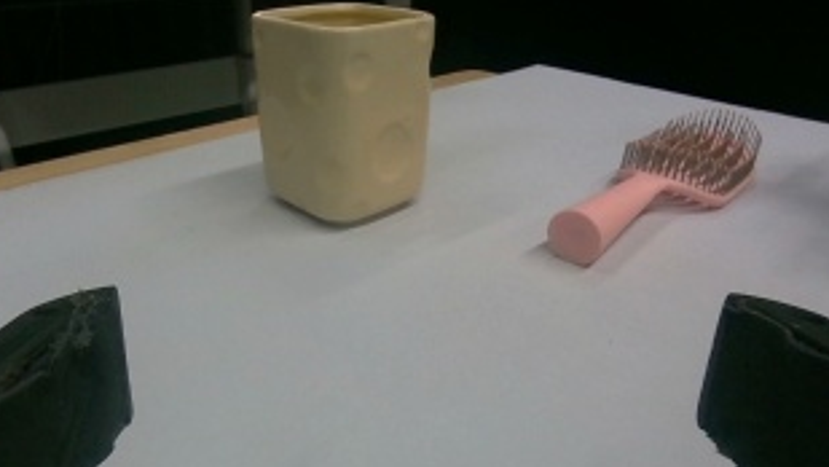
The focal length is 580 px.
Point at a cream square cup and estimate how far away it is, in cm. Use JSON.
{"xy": [342, 52], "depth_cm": 28.6}
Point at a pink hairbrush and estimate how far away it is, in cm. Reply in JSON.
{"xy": [688, 162], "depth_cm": 37.1}
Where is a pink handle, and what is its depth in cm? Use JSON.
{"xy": [591, 224], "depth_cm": 29.8}
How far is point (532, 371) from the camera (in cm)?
23.9
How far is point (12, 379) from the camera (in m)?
0.062
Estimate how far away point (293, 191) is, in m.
0.349
